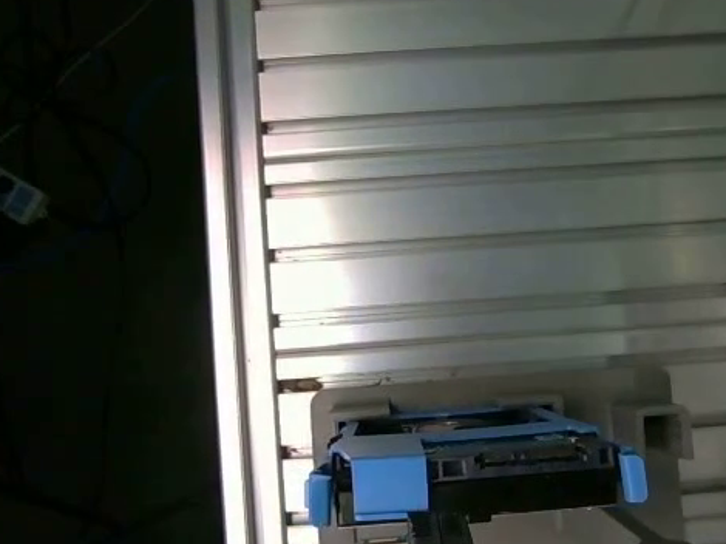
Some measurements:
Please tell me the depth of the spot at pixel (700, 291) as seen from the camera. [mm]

366 mm

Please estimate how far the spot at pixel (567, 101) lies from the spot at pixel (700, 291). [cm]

14.4 cm

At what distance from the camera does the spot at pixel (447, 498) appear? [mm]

209 mm

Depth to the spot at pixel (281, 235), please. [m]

0.378 m

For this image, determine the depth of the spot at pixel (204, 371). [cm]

118.9 cm

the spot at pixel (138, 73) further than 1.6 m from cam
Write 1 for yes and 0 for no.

0

